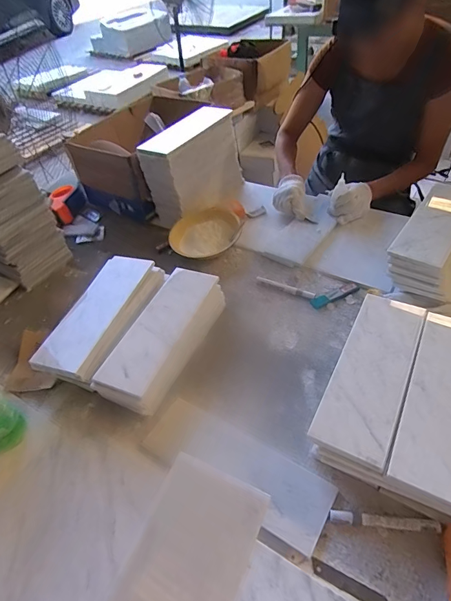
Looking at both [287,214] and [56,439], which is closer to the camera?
[56,439]

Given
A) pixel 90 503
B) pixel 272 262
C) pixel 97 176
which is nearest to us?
pixel 90 503

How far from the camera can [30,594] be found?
507 millimetres

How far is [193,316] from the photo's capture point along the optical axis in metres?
0.735

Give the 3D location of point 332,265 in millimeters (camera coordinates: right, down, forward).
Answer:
(251, -83, 894)

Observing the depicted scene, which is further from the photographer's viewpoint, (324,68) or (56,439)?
(324,68)

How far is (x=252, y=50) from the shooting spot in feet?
6.769

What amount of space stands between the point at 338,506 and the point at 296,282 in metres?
0.474

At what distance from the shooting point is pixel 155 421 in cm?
66.9

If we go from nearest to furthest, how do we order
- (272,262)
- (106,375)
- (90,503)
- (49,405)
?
(90,503), (106,375), (49,405), (272,262)

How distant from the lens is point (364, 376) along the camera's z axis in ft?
1.922

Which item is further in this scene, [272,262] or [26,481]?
[272,262]

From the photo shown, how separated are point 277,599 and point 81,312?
560mm

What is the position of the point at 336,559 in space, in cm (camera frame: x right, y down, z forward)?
(14.8, 34.7, 51.0)

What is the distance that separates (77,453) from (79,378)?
0.124 meters

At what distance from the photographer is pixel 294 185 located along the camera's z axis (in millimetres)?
1004

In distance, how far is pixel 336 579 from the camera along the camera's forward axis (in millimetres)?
498

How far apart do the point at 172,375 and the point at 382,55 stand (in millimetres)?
879

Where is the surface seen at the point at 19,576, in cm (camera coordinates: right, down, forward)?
(-28.2, 37.8, 52.2)

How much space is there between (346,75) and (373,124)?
147 mm

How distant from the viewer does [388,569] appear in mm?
495

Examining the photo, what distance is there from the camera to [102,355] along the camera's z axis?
70.0 cm

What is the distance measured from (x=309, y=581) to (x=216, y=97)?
6.242 ft
